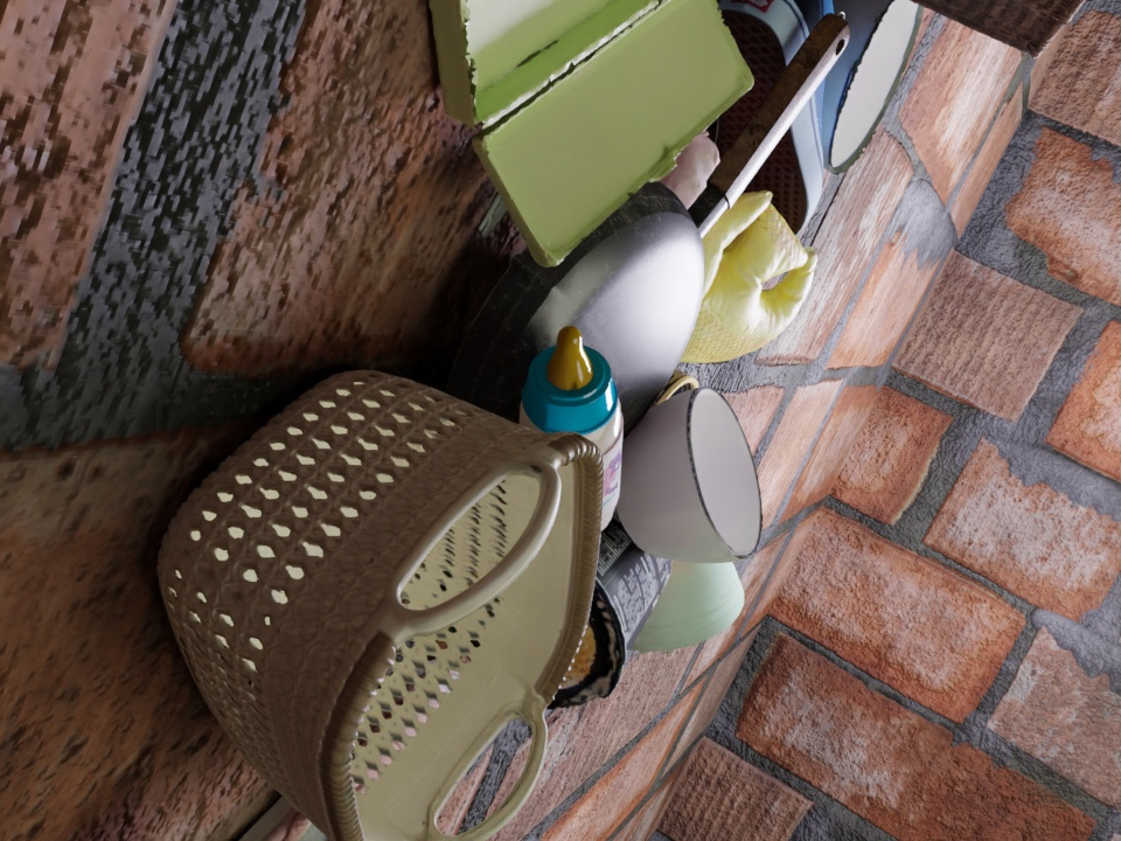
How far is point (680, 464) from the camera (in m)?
0.663
